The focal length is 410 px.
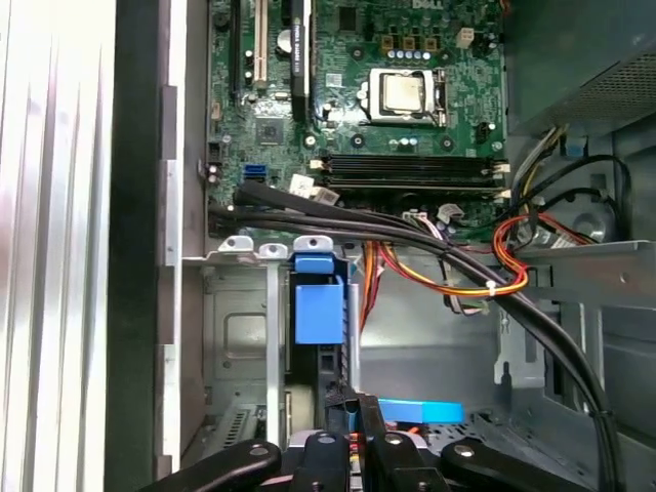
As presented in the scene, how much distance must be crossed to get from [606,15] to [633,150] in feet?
0.485

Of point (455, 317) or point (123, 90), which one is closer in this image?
point (123, 90)

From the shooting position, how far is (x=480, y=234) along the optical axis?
33.6 centimetres

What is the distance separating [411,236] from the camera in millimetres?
263

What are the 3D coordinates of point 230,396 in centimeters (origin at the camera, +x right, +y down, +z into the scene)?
(-7.8, 11.5, 32.1)

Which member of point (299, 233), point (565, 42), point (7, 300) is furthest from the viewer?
point (7, 300)

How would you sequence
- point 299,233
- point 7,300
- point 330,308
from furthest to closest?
point 7,300 > point 299,233 > point 330,308

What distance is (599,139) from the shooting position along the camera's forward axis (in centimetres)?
35.7

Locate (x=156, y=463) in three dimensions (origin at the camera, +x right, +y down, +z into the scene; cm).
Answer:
(-6.8, 8.4, 15.8)

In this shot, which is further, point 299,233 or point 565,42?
point 565,42

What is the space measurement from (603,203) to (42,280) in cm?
47.6

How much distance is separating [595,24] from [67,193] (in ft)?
1.298

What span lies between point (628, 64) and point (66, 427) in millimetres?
461

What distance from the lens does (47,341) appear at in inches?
12.53

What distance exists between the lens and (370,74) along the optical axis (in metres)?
0.329

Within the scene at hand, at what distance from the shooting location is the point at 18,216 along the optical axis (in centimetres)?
32.2

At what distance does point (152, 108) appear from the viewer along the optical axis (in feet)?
0.533

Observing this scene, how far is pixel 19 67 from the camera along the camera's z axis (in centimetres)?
33.0

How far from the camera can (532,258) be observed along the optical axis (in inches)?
11.77

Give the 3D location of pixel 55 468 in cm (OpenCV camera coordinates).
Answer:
(-21.3, 17.0, 31.3)

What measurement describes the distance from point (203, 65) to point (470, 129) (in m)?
0.222

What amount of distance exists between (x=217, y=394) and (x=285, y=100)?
241 millimetres

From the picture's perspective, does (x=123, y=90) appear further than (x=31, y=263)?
No
